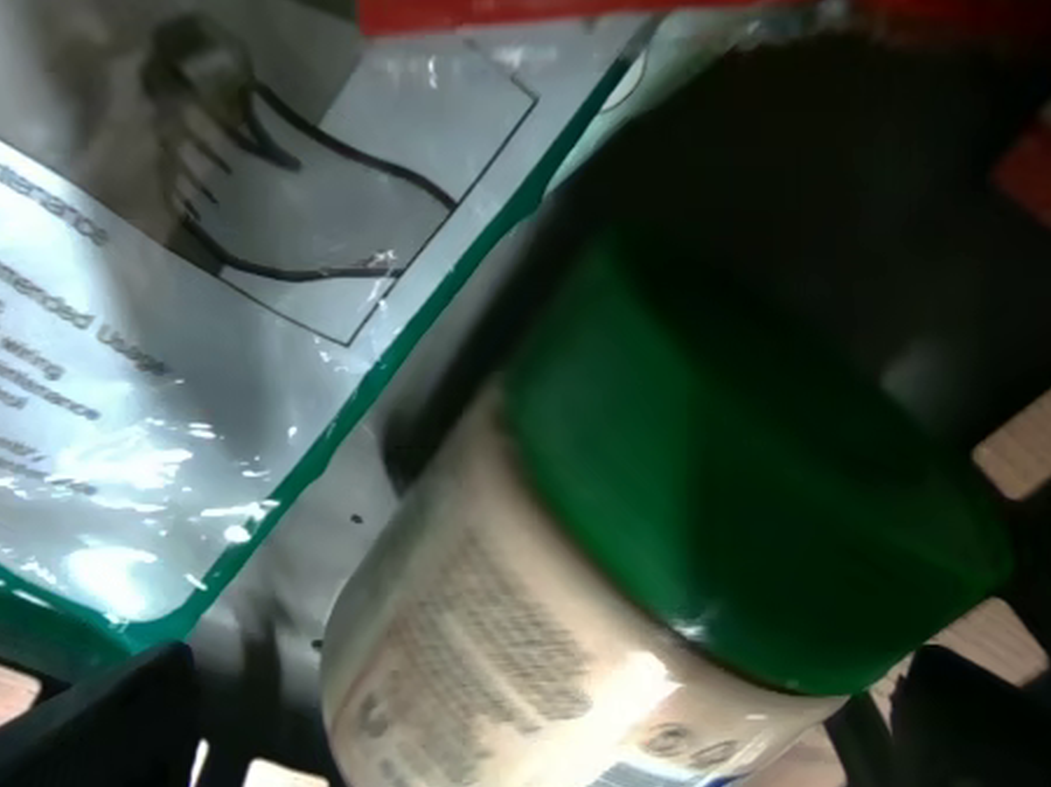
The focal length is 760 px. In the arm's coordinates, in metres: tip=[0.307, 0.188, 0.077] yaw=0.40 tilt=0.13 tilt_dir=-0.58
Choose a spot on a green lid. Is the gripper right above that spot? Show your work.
Green lid: at (748, 486)
Where the gripper would land: (536, 687)
Error right in the picture ≈ 0.021 m
Error up in the picture ≈ 0.032 m
Picture right, in the arm's axes = (cos(yaw), sin(yaw)) = (cos(0.40), sin(0.40)) = (0.921, 0.389)
Picture up, in the arm's axes = (-sin(yaw), cos(yaw)) = (-0.389, 0.921)
Move = error right * picture right + error up * picture up = 0.021 * (0.921, 0.389) + 0.032 * (-0.389, 0.921) = (0.007, 0.038) m
Target = tip + move = (0.307, 0.188) + (0.007, 0.038) = (0.314, 0.226) m
Distance to move = sqrt(0.007^2 + 0.038^2) = 0.039 m
Lined up (within 0.02 m)? 0.039 >= 0.02, so no
